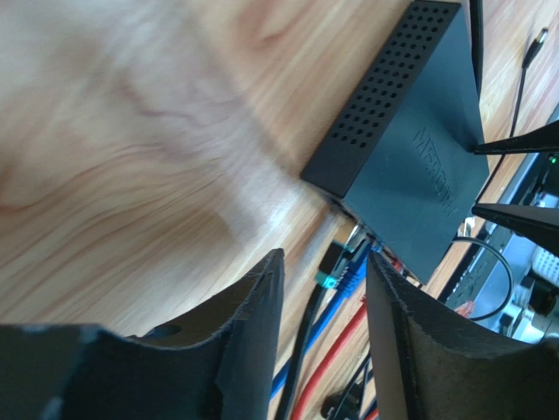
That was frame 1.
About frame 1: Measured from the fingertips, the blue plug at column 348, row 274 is 6 cm away.
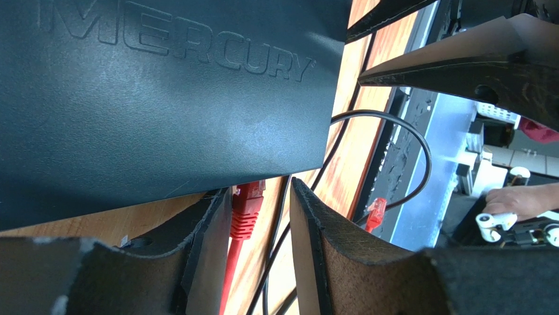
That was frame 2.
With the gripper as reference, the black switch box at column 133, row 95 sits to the left.
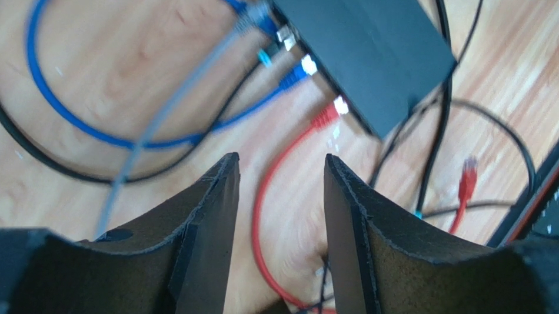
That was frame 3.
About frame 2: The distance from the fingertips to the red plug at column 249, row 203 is 1 cm.
